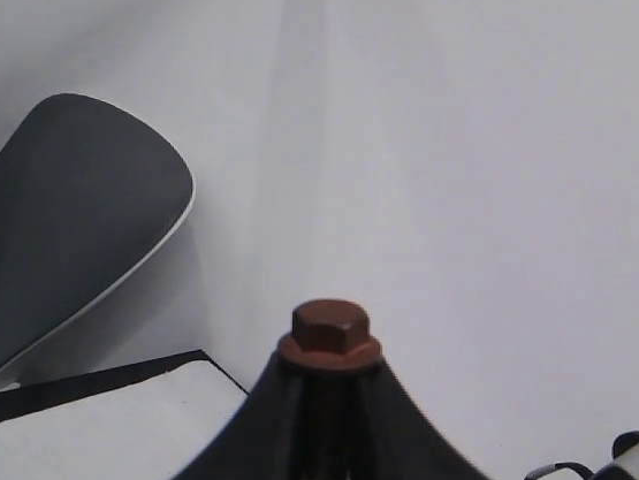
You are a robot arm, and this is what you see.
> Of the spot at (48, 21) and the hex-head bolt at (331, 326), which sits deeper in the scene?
the spot at (48, 21)
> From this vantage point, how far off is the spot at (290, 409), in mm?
91 millimeters
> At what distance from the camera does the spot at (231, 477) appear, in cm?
7.2 centimeters
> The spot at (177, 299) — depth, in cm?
93.7 centimeters
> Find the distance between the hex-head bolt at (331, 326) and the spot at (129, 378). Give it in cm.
71.0 centimeters
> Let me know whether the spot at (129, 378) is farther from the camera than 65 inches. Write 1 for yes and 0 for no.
0
